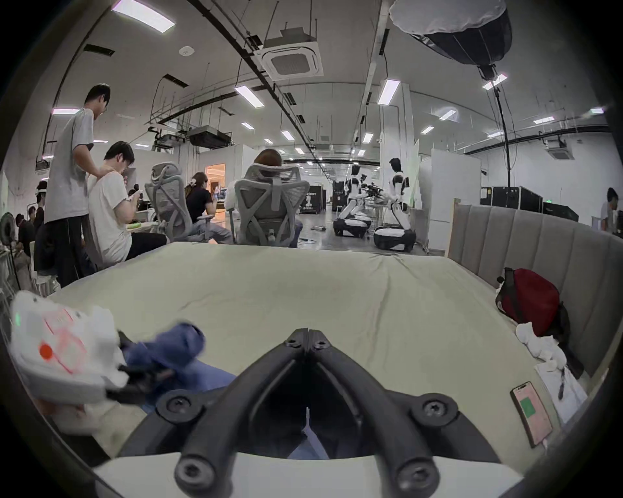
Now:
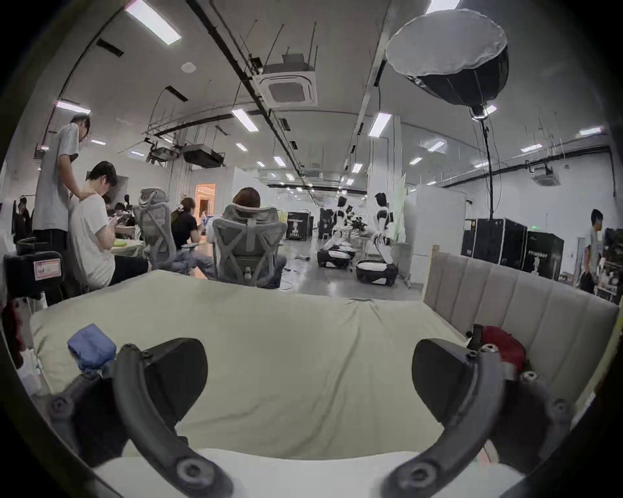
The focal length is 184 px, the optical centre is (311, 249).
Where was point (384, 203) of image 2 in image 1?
[399, 169]
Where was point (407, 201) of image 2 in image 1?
[421, 168]
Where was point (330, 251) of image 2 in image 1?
[346, 219]
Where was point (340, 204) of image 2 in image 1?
[353, 173]
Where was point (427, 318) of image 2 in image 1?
[454, 269]
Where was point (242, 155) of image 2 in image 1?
[249, 134]
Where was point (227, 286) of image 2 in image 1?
[252, 248]
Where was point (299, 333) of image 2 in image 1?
[328, 281]
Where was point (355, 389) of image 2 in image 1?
[397, 329]
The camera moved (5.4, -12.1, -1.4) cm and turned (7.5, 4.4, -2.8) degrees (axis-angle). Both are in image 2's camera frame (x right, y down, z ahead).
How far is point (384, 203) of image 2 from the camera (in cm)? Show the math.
Match in image 1: (399, 169)
Lens distortion: too large to triangulate
Depth ≈ 295.3 cm
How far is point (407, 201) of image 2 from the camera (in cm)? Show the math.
Match in image 1: (421, 168)
Lens distortion: too large to triangulate
Depth ≈ 344.1 cm
